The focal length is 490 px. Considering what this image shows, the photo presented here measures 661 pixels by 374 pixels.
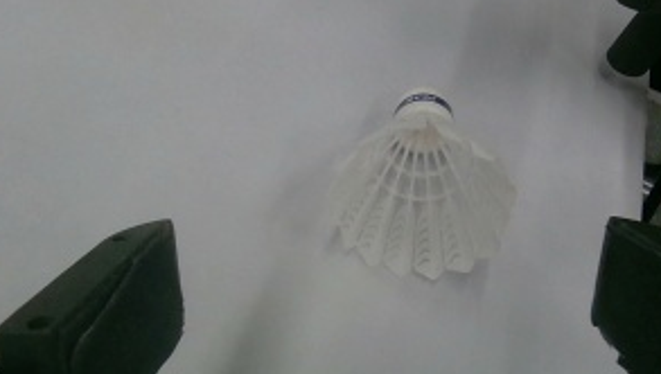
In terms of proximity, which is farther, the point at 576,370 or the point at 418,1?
the point at 418,1

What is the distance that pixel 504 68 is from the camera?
0.27m

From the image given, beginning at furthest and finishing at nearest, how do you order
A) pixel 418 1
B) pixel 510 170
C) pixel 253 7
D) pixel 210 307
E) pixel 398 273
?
pixel 418 1
pixel 253 7
pixel 510 170
pixel 398 273
pixel 210 307

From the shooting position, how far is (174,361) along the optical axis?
0.492ft

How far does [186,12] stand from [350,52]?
81 millimetres

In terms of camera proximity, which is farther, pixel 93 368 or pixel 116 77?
pixel 116 77

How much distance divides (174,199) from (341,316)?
7.4cm

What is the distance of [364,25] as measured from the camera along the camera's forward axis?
0.26 meters

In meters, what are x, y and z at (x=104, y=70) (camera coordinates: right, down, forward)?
(-0.094, -0.048, 0.207)

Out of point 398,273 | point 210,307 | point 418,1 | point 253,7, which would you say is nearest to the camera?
point 210,307

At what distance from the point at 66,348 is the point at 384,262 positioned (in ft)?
0.45

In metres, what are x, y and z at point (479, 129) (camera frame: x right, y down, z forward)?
(0.072, -0.028, 0.239)

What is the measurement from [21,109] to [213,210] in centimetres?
8.3

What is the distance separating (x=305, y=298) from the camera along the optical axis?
171 mm

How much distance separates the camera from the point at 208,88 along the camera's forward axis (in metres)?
0.21

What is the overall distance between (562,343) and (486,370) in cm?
3.7

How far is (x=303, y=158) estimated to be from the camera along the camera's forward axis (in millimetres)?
205

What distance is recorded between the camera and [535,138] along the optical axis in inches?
9.63

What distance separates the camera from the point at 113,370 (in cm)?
7.0

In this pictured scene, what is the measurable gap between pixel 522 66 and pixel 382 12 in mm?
83

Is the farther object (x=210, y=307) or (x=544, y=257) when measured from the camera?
(x=544, y=257)

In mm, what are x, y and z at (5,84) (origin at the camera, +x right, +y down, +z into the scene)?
(-125, -40, 192)

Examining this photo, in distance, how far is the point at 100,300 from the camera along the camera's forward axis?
68 millimetres
